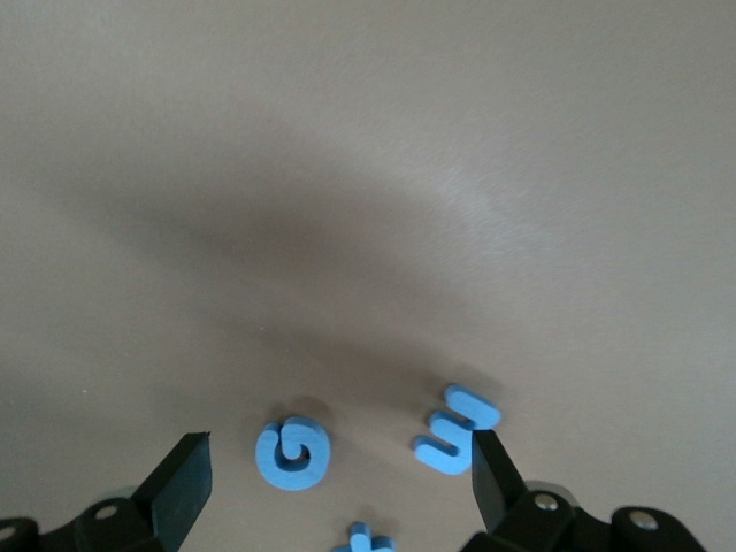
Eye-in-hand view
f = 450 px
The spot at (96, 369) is 0.0 cm above the table.
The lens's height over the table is 18.2 cm.
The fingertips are 3.0 cm off the table.
